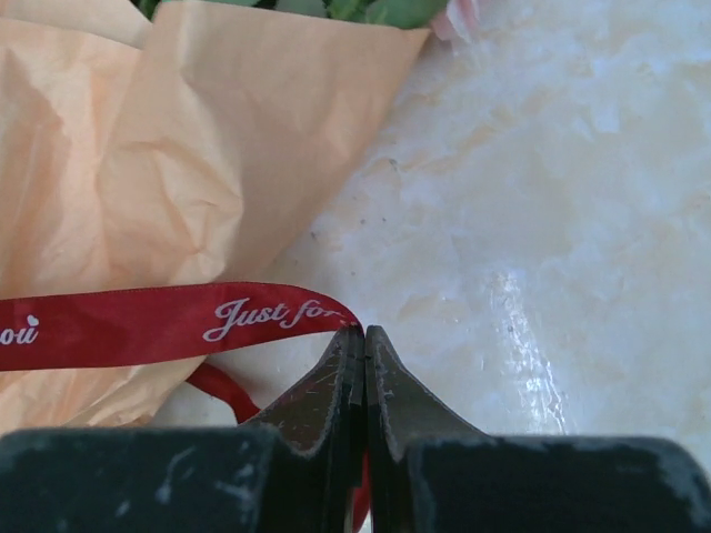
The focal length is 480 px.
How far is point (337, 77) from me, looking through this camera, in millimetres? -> 167mm
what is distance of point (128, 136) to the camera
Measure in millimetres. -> 157mm
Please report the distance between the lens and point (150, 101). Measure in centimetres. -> 14.5cm
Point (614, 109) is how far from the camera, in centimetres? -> 22.7cm
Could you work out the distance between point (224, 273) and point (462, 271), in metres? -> 0.117m
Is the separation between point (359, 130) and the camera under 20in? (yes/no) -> yes
